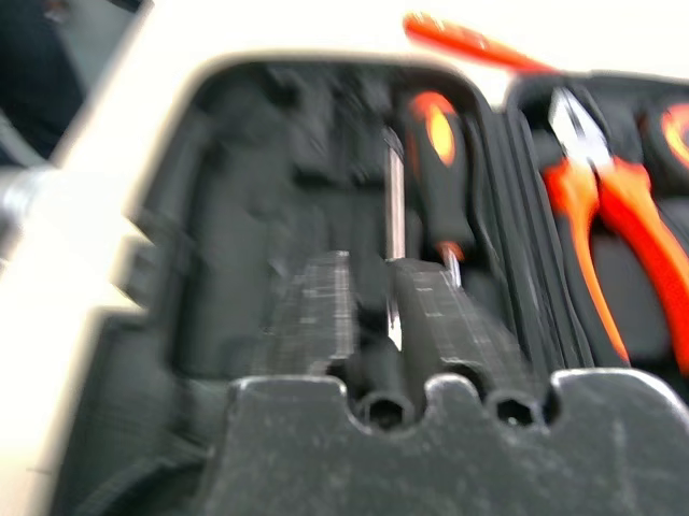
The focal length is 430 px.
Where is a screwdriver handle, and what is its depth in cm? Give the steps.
Pixel: (436, 147)
Edge pixels: (417, 181), (467, 171)
Apparent size = √((467 − 417)² + (181 − 171)²) = 51 px
True size ≈ 2.2 cm
Distance from the camera = focal length × true size / apparent size = 430 × 2.2 / 51 = 18.5 cm
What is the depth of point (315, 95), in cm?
20.4
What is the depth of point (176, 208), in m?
0.165
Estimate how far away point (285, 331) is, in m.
0.075
